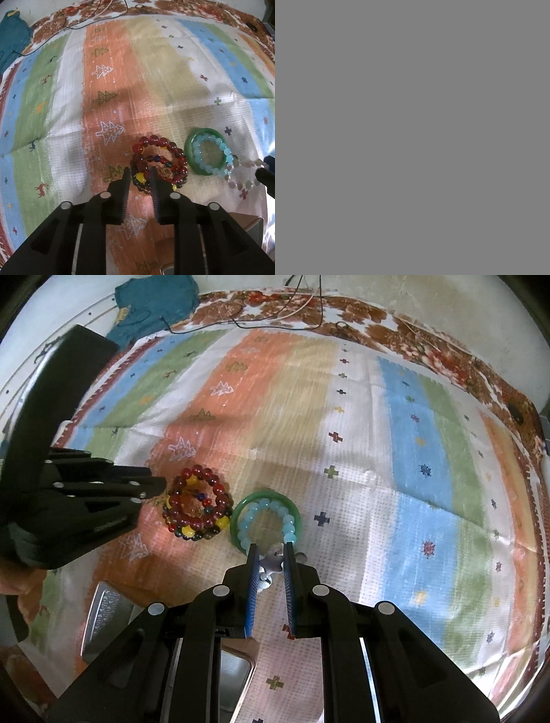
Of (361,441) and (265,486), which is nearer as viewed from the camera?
(265,486)

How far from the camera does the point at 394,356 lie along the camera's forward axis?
1.290 feet

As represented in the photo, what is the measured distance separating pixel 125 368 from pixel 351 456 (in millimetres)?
588

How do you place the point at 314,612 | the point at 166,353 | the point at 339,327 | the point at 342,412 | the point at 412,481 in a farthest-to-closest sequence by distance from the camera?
the point at 339,327
the point at 166,353
the point at 342,412
the point at 412,481
the point at 314,612

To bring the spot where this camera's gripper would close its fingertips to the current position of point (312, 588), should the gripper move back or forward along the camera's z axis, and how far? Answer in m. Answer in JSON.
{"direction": "back", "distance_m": 0.050}

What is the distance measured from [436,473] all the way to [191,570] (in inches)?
13.50

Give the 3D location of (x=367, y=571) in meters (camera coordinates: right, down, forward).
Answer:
(0.094, 0.071, 0.190)

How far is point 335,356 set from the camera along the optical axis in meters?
0.356

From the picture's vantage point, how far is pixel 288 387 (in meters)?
0.305

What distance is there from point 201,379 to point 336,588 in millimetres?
377

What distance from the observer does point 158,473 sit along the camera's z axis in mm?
238

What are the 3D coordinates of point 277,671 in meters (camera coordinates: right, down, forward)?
(0.002, 0.158, 0.149)

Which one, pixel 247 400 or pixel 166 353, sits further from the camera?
pixel 166 353

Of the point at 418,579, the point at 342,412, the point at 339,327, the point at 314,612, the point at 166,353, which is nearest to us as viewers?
the point at 314,612

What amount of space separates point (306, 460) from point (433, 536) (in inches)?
7.30

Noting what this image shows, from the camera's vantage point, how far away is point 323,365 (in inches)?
13.30

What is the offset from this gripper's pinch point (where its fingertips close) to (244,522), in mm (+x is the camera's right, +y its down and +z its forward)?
(-31, -14, 85)

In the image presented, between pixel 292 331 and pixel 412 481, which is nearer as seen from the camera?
pixel 412 481

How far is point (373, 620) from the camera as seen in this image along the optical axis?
0.207ft

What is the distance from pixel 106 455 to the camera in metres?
0.248

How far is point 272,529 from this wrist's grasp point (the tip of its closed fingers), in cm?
8.4

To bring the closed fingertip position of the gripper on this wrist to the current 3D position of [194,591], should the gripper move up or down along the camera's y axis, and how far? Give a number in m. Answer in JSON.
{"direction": "down", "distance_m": 0.054}

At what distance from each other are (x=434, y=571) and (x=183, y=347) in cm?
64.5

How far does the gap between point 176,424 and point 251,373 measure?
15.8 centimetres

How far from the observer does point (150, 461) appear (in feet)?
0.797

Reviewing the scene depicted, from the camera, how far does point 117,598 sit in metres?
0.140

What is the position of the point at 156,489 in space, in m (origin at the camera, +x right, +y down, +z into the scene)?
(-0.100, -0.008, 0.159)
